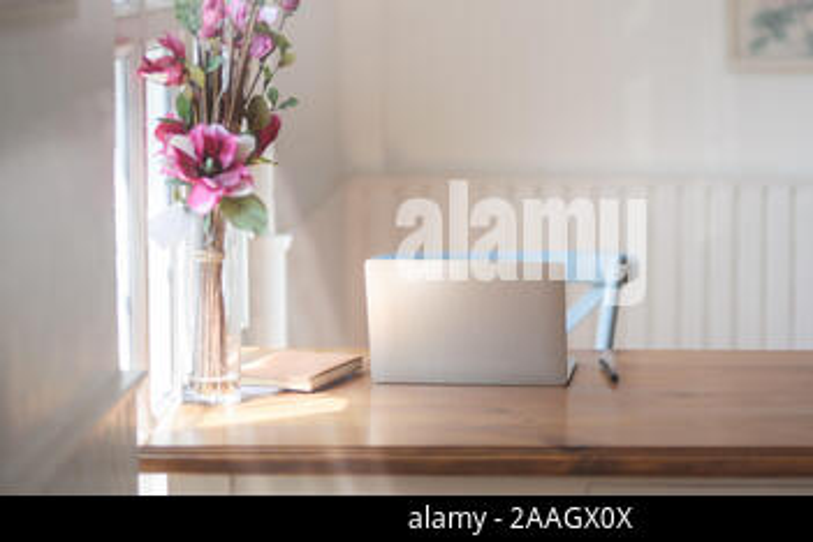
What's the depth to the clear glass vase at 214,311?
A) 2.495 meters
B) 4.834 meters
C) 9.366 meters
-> A)
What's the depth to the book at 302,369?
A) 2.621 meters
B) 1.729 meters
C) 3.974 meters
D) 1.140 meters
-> A)
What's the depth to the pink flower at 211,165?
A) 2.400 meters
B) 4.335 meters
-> A)
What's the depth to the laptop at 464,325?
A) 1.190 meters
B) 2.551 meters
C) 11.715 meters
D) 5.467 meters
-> B)
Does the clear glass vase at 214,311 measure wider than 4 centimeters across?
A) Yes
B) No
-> A)
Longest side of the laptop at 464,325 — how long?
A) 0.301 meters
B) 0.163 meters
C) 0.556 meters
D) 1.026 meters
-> A)
